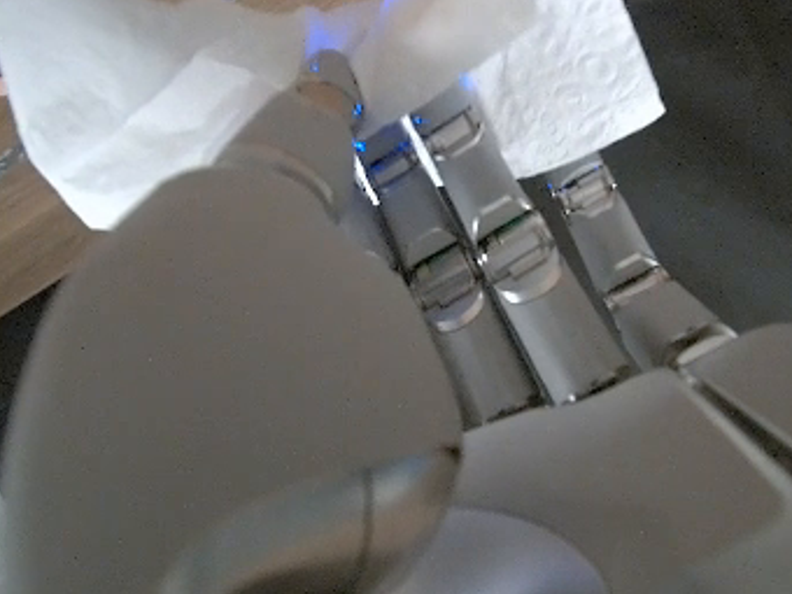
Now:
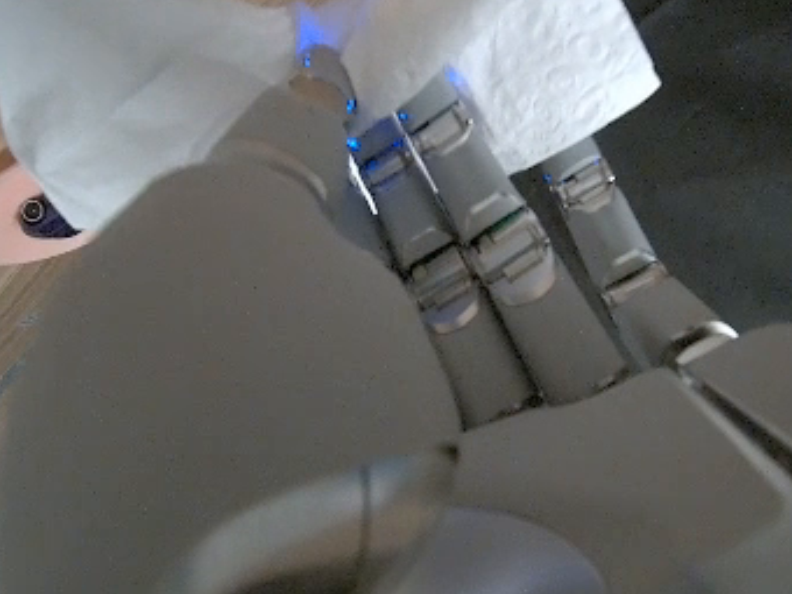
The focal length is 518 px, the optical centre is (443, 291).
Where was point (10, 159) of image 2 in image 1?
out of view
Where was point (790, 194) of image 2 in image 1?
[696, 201]
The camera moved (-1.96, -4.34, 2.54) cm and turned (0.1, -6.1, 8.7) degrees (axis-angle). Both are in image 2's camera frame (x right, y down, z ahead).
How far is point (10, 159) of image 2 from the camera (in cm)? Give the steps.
In image 1: out of view, so can't triangulate
Estimated depth: about 21.7 cm
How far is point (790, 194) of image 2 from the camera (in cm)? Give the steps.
In image 1: (696, 201)
Lens distortion: small, but non-square pixels can throw off triangulation
Estimated depth: about 46.7 cm
